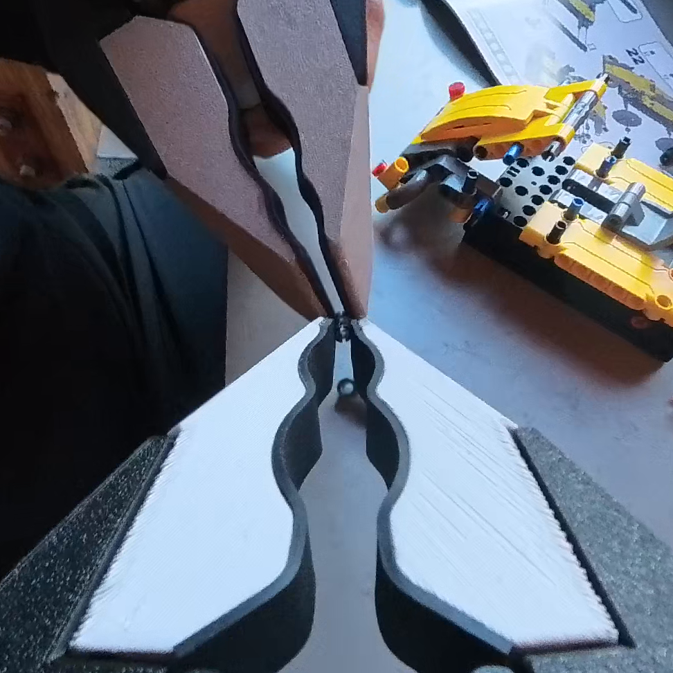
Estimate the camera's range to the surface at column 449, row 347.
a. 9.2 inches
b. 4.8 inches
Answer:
a
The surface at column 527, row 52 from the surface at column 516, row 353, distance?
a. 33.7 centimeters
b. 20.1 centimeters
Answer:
b
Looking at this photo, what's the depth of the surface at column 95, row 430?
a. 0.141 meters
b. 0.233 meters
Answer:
b
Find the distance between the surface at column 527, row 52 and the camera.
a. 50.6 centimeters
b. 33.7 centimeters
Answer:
b
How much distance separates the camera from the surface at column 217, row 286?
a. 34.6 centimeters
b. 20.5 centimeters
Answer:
a
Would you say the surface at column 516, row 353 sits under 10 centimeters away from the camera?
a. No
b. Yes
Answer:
a
